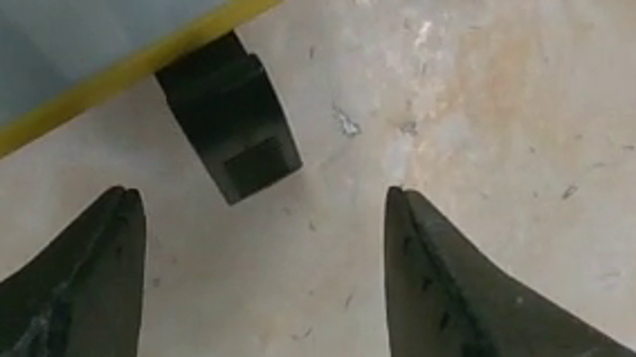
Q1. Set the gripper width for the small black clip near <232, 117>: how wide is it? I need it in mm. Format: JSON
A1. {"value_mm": 14}

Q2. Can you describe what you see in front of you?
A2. I see a pale, worn surface with brownish stains and small dark marks. A bluish-grey item with a colored edge comes in at the upper left, and a dark, blocky piece sticks out from beside it. My gripper reaches in from the bottom of the view.

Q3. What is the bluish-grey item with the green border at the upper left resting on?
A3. Its border is yellow, not green; what's under it looks like a pale, stained surface.

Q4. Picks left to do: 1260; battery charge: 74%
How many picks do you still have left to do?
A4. I have 1260 picks left to do.

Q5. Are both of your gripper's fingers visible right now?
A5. Yes, I can see both of my gripper's fingers.

